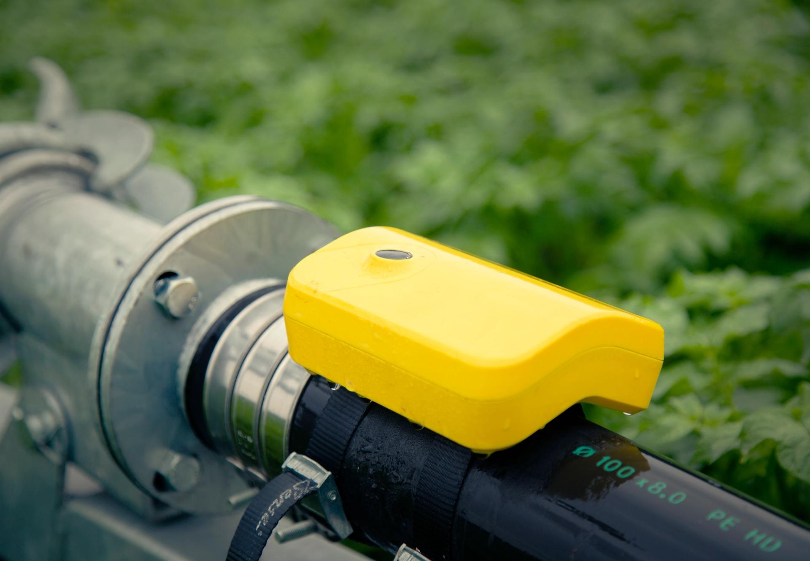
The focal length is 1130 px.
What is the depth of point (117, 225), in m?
0.733
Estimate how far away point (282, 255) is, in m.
0.691
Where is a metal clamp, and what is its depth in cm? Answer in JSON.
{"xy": [323, 494], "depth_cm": 57.1}
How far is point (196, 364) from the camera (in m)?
0.654
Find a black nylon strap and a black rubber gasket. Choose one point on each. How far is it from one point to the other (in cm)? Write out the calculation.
Black nylon strap: at (266, 515), depth ≈ 55.2 cm
Black rubber gasket: at (204, 360), depth ≈ 65.3 cm
Difference across the image ≈ 8.3 cm
Depth difference = 65.3 − 55.2 = 10.1 cm
Total distance = √(difference across the image² + depth difference²) = √(8.3² + 10.1²) = 13.1 cm
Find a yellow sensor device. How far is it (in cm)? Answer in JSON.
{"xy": [463, 338], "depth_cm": 50.5}
